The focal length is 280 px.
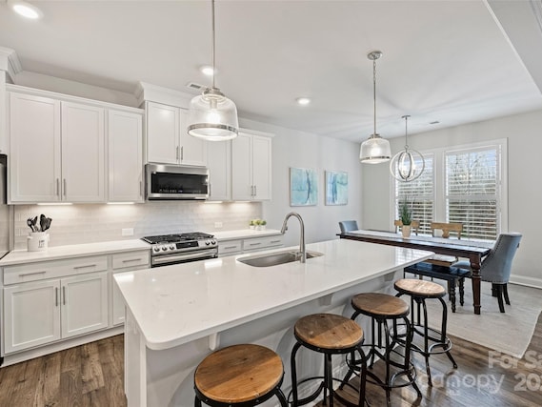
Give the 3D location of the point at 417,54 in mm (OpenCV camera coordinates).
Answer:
(1366, -1377, 2510)

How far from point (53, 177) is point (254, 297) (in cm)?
259

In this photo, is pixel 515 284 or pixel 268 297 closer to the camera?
pixel 268 297

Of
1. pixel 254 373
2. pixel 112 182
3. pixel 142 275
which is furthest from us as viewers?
pixel 112 182

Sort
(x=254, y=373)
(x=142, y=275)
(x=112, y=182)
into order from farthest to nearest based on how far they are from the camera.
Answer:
1. (x=112, y=182)
2. (x=142, y=275)
3. (x=254, y=373)

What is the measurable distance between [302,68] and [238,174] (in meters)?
1.79

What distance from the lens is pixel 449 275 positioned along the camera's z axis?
3251mm

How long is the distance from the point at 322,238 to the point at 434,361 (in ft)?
11.3

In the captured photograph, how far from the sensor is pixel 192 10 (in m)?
1.99

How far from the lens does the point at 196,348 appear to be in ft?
4.70

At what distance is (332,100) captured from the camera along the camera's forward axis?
371 centimetres

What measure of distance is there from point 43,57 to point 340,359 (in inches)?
148

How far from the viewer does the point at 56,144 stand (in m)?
2.83

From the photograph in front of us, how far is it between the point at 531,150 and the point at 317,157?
11.4 feet

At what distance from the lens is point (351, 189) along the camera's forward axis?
6380 millimetres

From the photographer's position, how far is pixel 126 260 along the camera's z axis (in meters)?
2.92

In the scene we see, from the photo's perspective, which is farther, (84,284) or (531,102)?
(531,102)

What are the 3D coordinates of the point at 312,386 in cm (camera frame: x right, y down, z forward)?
(30, 131, 196)

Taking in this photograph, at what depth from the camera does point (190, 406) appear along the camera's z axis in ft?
4.63

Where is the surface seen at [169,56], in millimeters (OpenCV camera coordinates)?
(-939, -1362, 2611)

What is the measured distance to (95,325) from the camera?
2775 millimetres

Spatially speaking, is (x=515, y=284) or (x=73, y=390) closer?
(x=73, y=390)

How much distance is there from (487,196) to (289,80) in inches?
160
